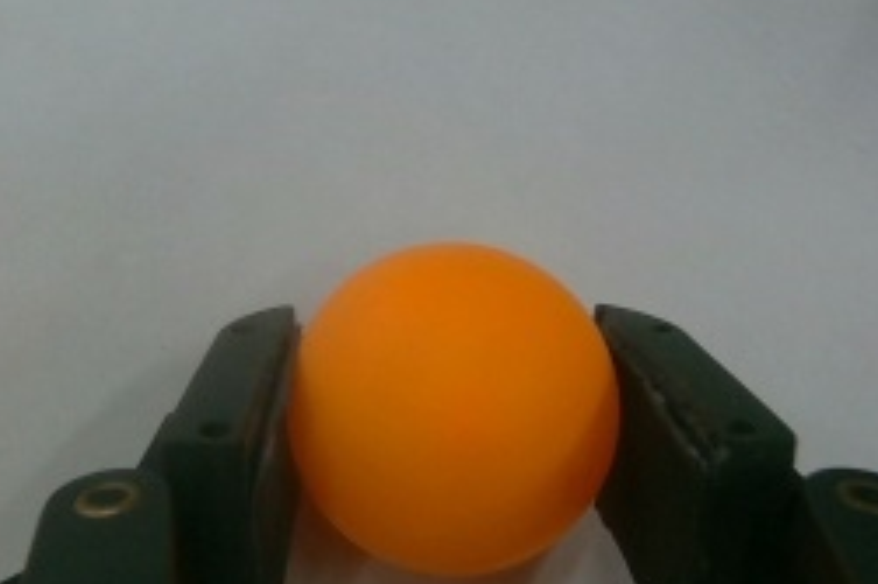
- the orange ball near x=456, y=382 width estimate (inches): 1.3
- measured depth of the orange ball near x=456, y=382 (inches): 2.7
